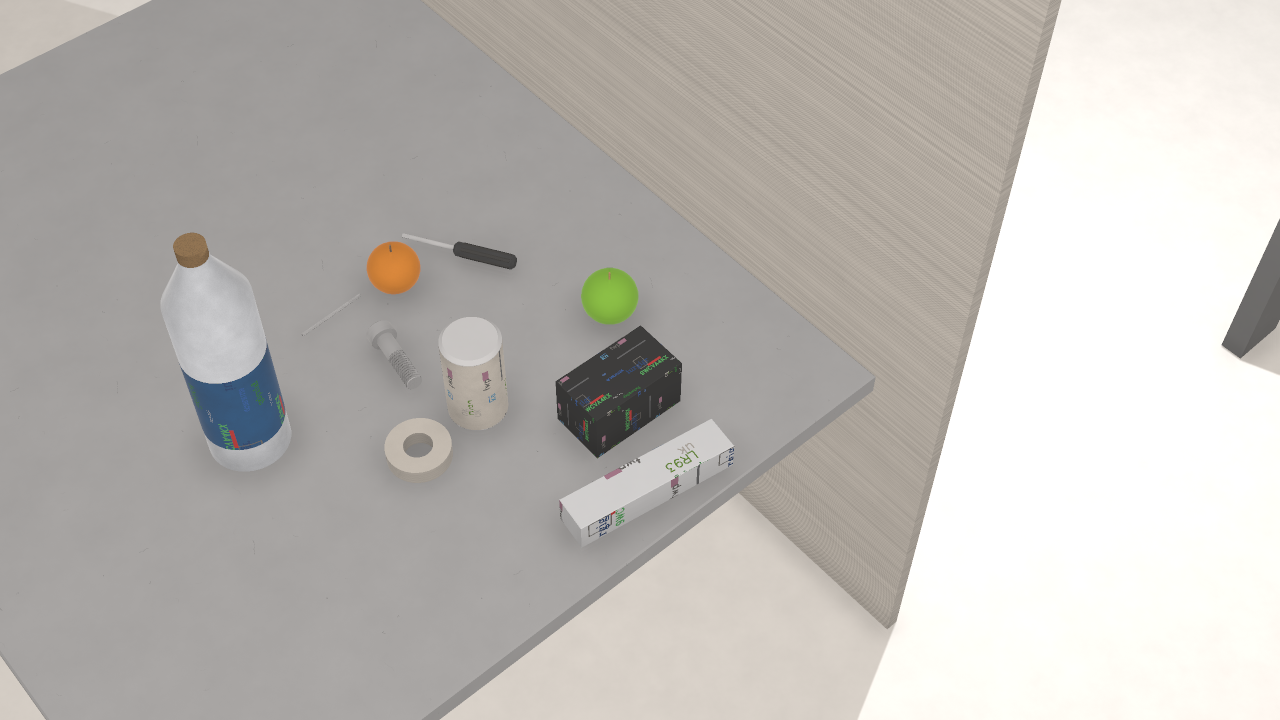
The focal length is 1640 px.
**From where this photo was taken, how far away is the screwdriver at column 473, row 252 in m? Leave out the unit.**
1.91

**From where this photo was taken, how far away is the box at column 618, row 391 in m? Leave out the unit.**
1.72

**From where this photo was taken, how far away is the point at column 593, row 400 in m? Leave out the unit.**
1.71

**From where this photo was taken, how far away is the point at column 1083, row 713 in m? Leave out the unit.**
2.38

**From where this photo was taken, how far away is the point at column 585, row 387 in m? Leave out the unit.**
1.73

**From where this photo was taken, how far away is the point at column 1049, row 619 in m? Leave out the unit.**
2.48

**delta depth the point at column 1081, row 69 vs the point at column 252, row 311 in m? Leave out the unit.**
1.64

